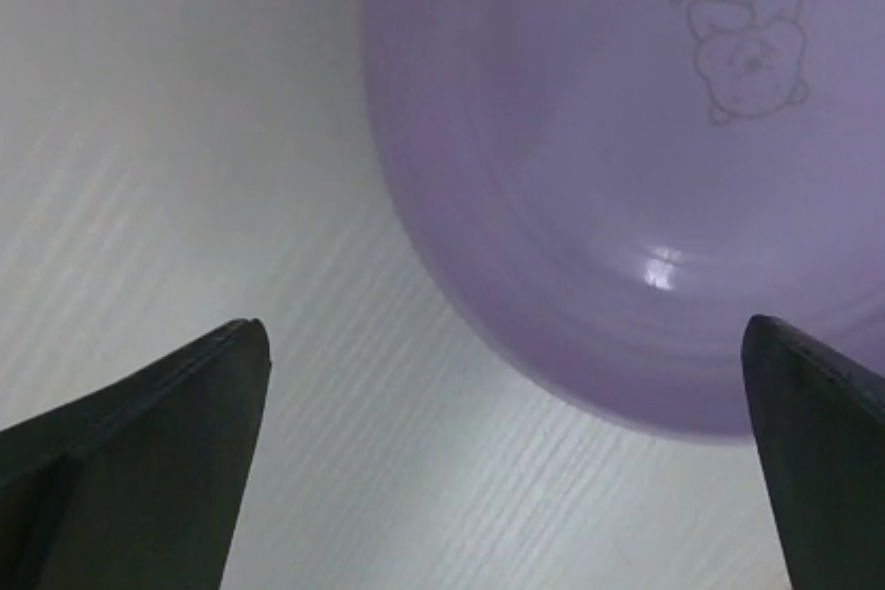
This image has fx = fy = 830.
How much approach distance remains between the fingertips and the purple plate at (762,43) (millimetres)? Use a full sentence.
The approach depth from the fingertips to the purple plate at (762,43) is about 92 millimetres.
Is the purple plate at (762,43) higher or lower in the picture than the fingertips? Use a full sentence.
In the picture, the purple plate at (762,43) appears higher than the fingertips.
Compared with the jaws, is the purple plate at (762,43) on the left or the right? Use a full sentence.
From the hand's current position, the purple plate at (762,43) is to the right.
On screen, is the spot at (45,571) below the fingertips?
Yes.
